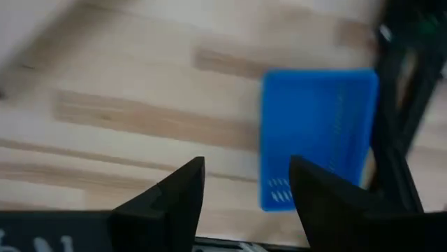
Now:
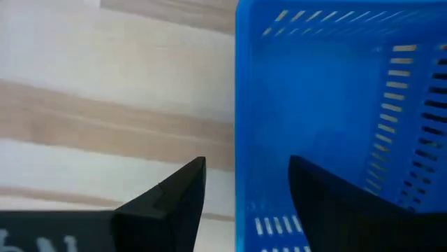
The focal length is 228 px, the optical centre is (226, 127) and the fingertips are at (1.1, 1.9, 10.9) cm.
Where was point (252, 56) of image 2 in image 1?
[273, 96]
